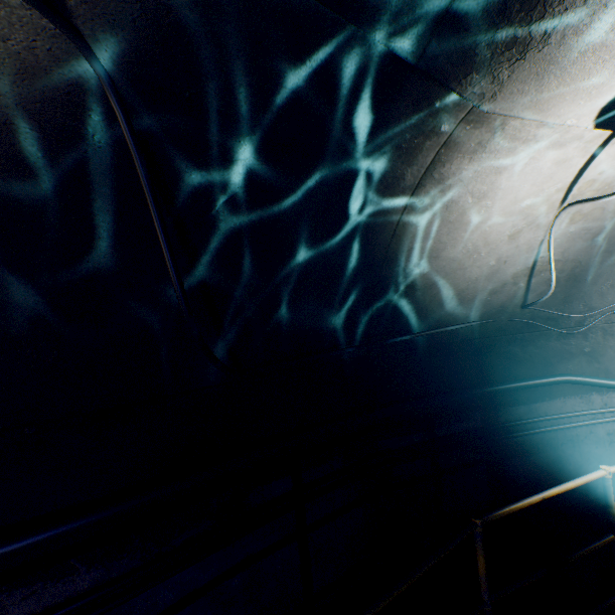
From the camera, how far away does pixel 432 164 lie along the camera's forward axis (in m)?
2.32

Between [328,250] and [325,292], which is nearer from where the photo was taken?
[328,250]

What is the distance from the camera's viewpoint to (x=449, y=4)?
117 centimetres

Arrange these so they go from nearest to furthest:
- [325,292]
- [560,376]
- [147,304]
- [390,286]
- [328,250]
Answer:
[147,304]
[328,250]
[325,292]
[390,286]
[560,376]

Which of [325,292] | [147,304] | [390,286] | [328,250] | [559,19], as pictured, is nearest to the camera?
[559,19]

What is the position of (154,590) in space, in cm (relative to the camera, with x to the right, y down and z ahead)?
(-103, 191, 217)

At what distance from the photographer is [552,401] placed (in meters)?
4.10

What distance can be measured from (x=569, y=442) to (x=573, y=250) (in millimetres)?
2471

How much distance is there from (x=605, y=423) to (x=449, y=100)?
473 centimetres

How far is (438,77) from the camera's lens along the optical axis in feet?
5.02

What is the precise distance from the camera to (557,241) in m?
3.46

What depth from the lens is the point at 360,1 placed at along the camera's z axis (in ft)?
3.70

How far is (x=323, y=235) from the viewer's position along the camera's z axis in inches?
96.0

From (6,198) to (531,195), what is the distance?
369cm

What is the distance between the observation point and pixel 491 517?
215cm

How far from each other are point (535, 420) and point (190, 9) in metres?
4.99

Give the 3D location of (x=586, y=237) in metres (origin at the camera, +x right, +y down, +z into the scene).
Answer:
(3.04, -0.77, 3.50)

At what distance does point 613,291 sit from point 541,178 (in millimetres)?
2385

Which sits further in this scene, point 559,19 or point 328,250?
point 328,250

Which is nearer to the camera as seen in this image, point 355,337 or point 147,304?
point 147,304

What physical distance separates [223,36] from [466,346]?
12.2 feet

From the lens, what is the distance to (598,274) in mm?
3876

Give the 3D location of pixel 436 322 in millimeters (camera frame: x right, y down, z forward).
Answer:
(1443, 168, 3600)
